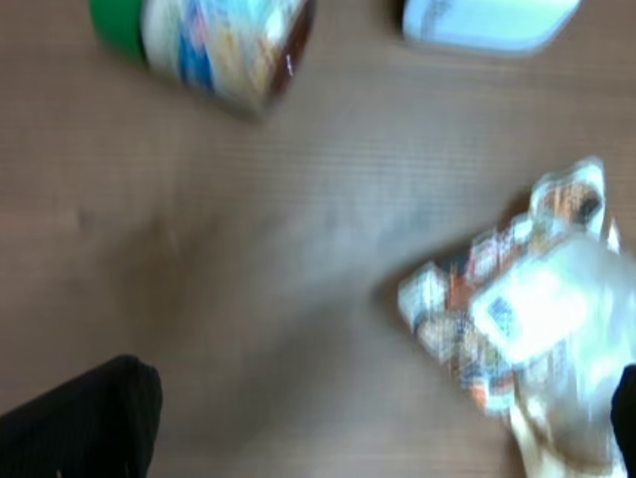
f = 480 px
How far are the pincers' tips from the green lid? -> About 21cm
